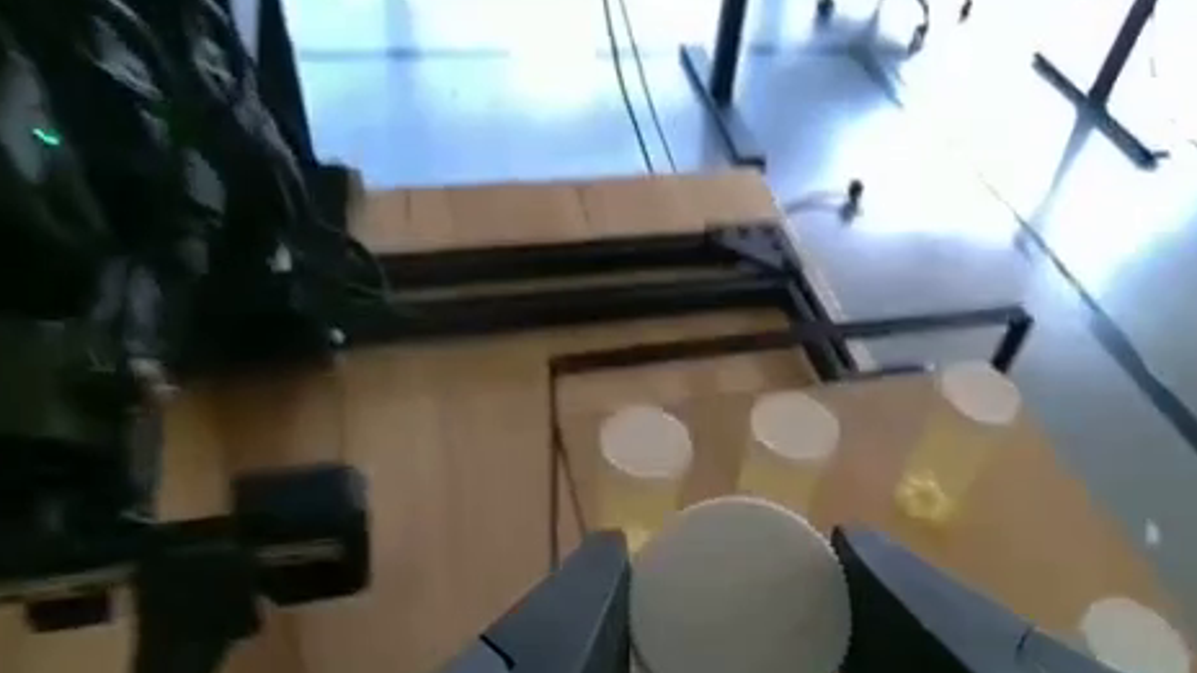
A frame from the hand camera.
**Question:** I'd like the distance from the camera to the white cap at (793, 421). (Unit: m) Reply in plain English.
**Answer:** Looking through the camera, the white cap at (793, 421) is about 0.252 m away.

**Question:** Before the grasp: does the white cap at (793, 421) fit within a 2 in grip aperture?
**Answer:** Yes

